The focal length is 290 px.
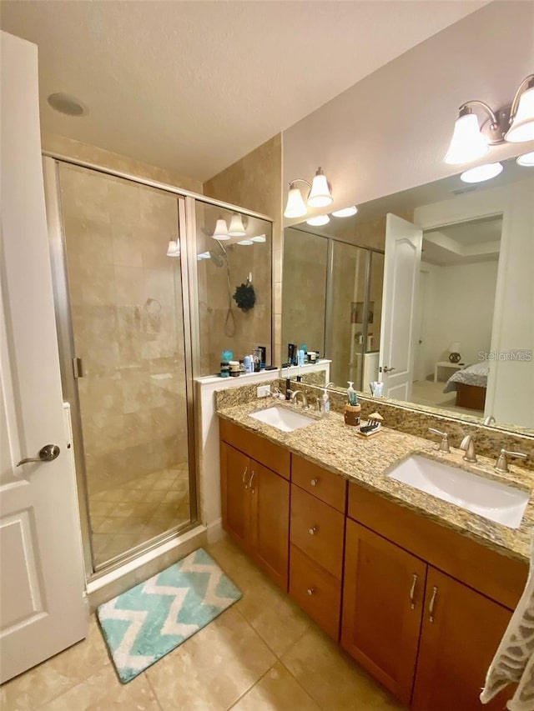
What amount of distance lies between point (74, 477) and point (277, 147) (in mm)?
2191

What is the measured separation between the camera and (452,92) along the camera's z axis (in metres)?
1.21

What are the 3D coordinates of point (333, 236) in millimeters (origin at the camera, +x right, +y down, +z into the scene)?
(405, -729, 1782)

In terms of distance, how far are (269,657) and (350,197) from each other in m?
2.23

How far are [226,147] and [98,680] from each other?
9.49 feet

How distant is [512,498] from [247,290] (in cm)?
186

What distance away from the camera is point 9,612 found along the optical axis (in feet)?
3.67

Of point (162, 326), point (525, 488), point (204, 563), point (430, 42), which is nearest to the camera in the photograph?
point (525, 488)

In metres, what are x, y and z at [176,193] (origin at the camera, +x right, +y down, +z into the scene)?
(-0.50, -0.89, 1.61)

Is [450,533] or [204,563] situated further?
[204,563]

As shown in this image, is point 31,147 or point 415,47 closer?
point 31,147

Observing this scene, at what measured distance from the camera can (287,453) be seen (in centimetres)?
134

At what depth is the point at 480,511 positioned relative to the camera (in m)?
1.06

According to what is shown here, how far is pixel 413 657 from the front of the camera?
959 millimetres

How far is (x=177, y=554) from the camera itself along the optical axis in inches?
68.0

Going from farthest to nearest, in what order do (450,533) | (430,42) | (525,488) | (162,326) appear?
(162,326), (430,42), (525,488), (450,533)

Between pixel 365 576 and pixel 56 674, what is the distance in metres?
1.31

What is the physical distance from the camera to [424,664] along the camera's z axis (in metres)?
0.93

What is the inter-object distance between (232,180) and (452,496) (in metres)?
2.43

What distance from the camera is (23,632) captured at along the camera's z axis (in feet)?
3.81

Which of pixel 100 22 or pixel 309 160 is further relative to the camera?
pixel 309 160

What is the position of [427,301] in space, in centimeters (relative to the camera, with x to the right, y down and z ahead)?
(76, -26, 139)

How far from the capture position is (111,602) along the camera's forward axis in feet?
4.85
